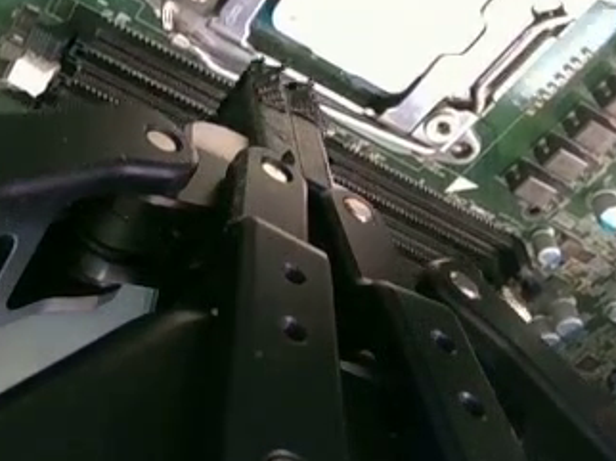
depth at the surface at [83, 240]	104 millimeters
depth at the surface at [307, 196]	129 millimeters
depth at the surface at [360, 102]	190 millimeters
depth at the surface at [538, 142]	204 millimeters
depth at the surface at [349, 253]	114 millimeters
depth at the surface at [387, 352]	96 millimeters
